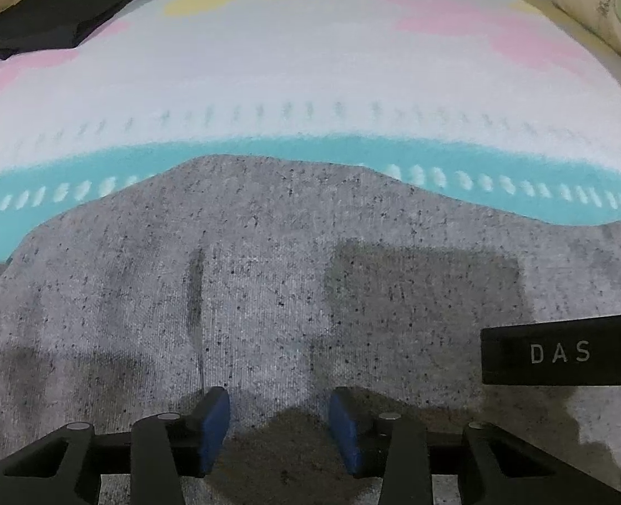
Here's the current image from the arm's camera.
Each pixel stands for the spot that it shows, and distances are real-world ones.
Distance between point (151,397) and point (566,105) please

They're about 478 millimetres apart.

Which one's nearer, point (151,397) or point (97,113)?

I'd say point (151,397).

Depth estimate for point (182,130), please.

Approximately 298 millimetres.

please estimate depth for point (354,44)

The depth is 406 millimetres.

Need depth of point (506,43) from the camera.

The depth is 469 millimetres.

How far is point (182,130) located from point (232,30)?

I'd say 200 millimetres.

